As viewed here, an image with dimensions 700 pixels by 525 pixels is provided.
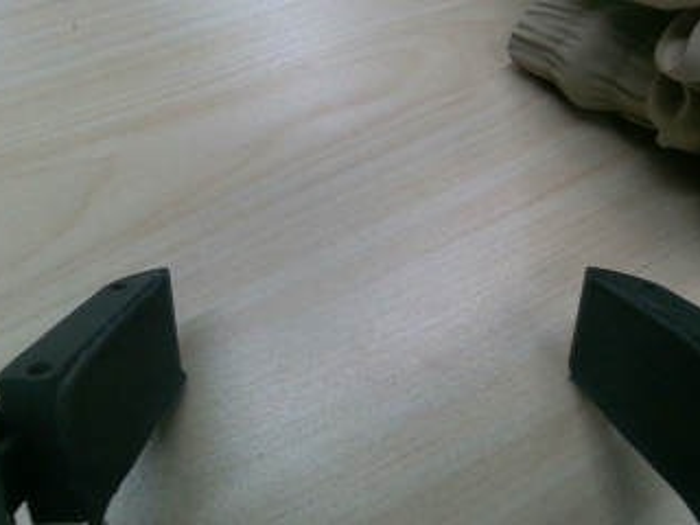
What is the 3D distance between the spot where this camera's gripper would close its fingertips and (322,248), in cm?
1.7

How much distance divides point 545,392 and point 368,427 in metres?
0.040

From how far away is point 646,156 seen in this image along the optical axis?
140mm

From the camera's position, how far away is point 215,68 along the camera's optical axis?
148mm

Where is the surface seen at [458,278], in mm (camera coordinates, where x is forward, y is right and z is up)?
(119, 27, -4)

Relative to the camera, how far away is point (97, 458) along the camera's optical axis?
0.204 ft

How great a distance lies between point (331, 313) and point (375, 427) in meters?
0.027

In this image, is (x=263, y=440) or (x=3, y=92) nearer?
(x=263, y=440)

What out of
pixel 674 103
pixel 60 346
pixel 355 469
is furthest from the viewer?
pixel 674 103

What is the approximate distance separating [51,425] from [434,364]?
0.251ft

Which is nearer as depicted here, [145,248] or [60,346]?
[60,346]

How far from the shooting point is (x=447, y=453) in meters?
0.100

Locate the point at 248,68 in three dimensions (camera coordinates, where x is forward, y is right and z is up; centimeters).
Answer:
(14.8, -3.2, 6.1)

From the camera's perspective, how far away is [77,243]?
11.8cm

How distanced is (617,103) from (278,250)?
0.348 feet

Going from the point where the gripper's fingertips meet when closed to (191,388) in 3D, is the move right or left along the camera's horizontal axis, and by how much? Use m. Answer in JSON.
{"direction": "left", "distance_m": 0.039}

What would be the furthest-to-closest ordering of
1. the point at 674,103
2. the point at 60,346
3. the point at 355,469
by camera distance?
the point at 674,103 > the point at 355,469 > the point at 60,346

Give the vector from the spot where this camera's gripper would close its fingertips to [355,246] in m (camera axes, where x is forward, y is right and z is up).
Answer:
(0.008, -0.003, 0.012)

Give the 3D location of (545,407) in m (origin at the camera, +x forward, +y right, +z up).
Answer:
(0.105, 0.043, -0.032)

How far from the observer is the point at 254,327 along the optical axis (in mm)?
110

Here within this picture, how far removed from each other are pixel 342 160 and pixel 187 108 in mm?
50

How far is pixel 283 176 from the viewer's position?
0.428ft

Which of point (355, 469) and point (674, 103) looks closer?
point (355, 469)

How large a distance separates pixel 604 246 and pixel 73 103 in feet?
0.511

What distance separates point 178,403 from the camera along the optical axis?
0.101 metres

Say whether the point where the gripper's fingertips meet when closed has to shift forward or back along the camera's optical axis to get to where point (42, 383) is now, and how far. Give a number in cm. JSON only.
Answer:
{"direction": "back", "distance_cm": 5.9}

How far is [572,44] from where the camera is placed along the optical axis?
0.456 feet
